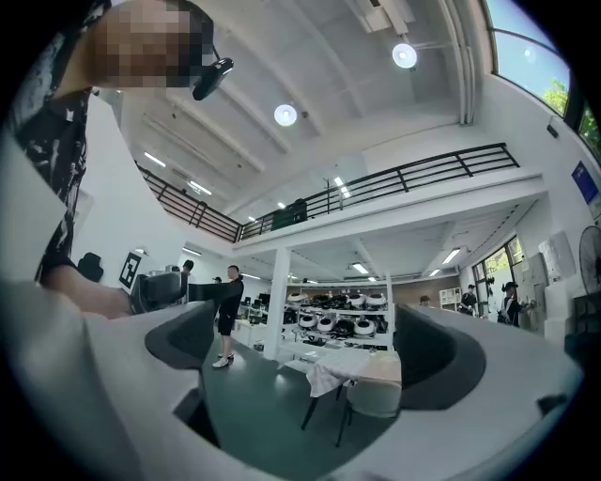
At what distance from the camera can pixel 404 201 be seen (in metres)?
1.74

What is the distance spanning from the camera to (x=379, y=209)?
1.95 metres

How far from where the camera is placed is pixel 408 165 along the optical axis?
2.09m

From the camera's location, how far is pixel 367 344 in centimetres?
154.0
